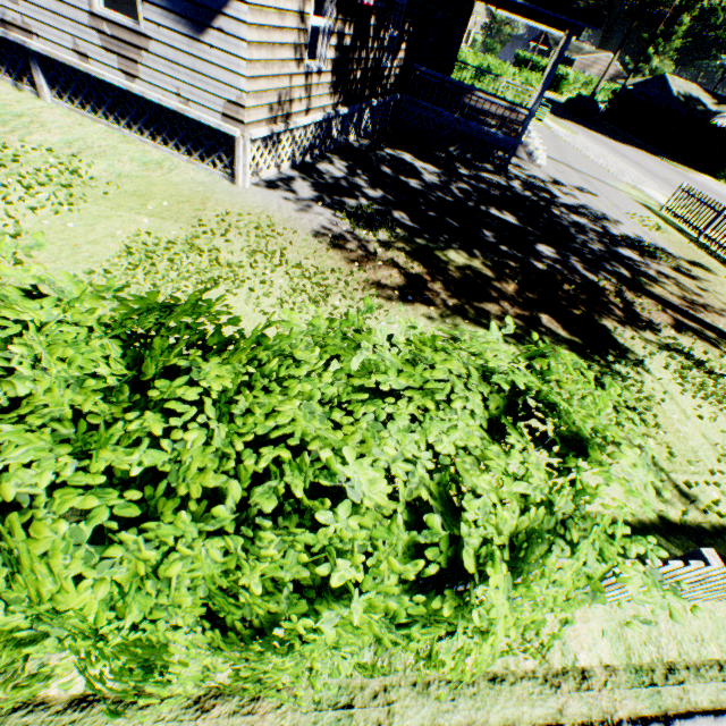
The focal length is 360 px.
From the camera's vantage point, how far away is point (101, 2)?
6473 mm

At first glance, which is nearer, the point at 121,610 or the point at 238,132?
the point at 121,610

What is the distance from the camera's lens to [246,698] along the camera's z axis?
96.7 inches

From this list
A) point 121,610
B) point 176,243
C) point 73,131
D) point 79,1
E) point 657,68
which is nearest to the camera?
point 121,610

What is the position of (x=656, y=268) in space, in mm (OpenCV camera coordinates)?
(8873, -2866, 10984)

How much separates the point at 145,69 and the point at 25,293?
7567mm

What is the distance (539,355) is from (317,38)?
1721 cm

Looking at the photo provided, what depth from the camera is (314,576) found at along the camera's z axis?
147 centimetres

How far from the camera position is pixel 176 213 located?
6.36m

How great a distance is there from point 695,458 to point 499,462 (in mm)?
5746

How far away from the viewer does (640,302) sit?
8797 mm

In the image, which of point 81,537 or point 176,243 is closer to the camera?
point 81,537

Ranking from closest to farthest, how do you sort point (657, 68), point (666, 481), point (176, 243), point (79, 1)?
point (666, 481) < point (176, 243) < point (79, 1) < point (657, 68)

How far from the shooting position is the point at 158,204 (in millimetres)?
6414

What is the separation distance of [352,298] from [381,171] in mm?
6586

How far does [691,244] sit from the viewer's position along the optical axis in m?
14.0

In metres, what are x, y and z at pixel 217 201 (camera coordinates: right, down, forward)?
(-2.82, -3.13, 7.02)

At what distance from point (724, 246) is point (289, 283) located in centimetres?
1734

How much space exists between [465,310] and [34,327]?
6.09m

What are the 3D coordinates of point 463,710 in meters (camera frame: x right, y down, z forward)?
(0.73, 2.54, 2.66)

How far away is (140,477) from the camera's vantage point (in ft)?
5.02

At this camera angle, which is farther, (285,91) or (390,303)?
(285,91)

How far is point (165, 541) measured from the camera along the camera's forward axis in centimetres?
117
